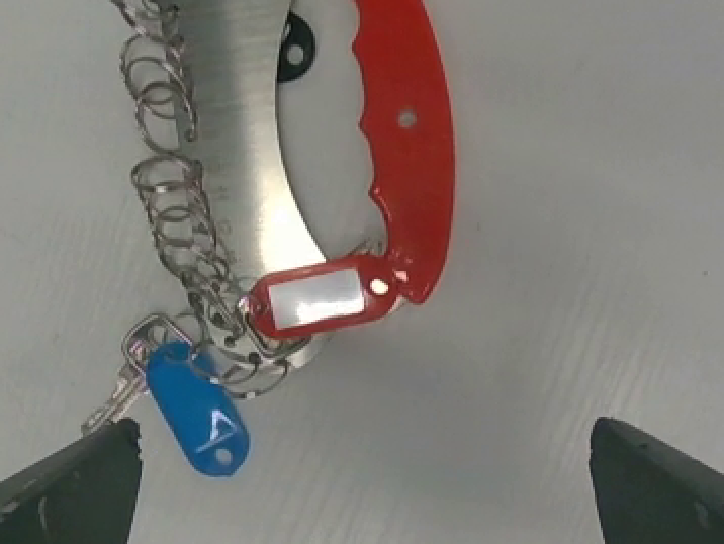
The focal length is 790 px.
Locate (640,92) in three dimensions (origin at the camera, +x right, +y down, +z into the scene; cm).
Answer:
(8.8, -5.7, 25.5)

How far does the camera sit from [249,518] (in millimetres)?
262

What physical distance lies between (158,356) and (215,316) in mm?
23

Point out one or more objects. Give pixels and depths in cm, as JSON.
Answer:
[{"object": "blue-headed key", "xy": [203, 415], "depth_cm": 26.0}, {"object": "red-framed whitish tag", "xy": [320, 298], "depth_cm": 25.7}, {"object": "curved red tag", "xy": [401, 102], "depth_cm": 25.9}]

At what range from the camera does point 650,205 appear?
0.253 meters

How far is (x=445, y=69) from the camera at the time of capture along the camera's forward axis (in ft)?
0.856

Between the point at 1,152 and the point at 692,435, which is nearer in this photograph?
the point at 692,435

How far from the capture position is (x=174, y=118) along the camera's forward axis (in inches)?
10.52

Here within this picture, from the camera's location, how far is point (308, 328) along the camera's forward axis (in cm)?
25.6

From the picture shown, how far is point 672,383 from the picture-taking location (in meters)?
0.250

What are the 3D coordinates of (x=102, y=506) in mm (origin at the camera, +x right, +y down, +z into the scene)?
(-42, 38, 126)

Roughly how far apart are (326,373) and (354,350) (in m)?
0.012

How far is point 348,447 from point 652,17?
16.9 centimetres

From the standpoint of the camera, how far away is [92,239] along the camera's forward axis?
27.0 centimetres

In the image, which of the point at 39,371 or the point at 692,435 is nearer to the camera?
the point at 692,435

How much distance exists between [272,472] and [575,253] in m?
0.124

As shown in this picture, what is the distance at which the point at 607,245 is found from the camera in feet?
0.833

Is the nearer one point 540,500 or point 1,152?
point 540,500
